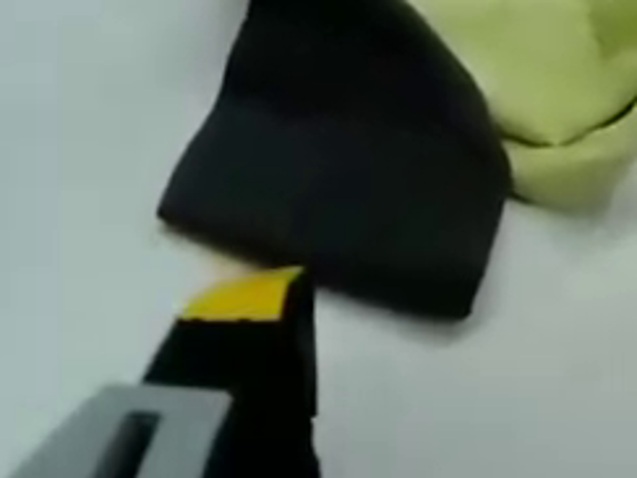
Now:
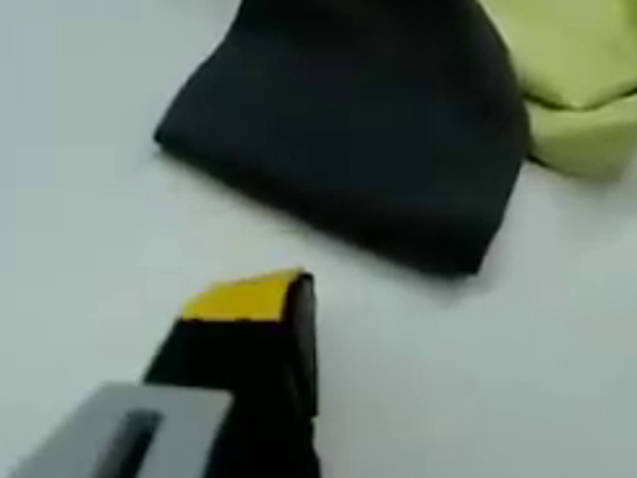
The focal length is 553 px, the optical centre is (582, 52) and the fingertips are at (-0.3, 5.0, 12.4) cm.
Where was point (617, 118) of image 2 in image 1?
[593, 151]
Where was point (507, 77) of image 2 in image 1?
[482, 118]
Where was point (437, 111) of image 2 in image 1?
[417, 159]
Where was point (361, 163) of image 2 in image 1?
[351, 219]
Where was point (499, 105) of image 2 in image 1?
[478, 148]
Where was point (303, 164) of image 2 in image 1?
[297, 226]
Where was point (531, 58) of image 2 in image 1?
[504, 96]
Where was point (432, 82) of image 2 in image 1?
[409, 131]
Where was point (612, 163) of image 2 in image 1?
[593, 194]
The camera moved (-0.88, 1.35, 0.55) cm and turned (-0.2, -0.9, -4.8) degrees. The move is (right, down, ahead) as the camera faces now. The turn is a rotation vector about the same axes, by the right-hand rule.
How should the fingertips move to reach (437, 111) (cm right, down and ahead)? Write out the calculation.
Same point in image 1: (417, 159)
Lens distortion: too large to triangulate
Depth ≈ 18.7 cm
Right of the camera = (x − centre x) × depth ÷ focal length = (437 − 582) × 18.7 ÷ 553 = -4.9 cm
Down from the camera = (y − centre y) × depth ÷ focal length = (111 − 52) × 18.7 ÷ 553 = 2.0 cm
Offset = (right, down, depth) − fingertips = (-4.9, 2.0, 18.7) − (-0.3, 5.0, 12.4) = (-4.6, -3.0, 6.3) cm
Between the fingers? no
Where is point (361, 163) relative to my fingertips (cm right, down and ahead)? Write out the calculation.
Same point in image 1: (351, 219)
Lens distortion: too large to triangulate
Depth ≈ 15.6 cm
Right of the camera ≈ -6.7 cm
Down from the camera ≈ 3.4 cm
Offset = (right, down, depth) − fingertips = (-6.7, 3.4, 15.6) − (-0.3, 5.0, 12.4) = (-6.4, -1.6, 3.2) cm
Between the fingers? no
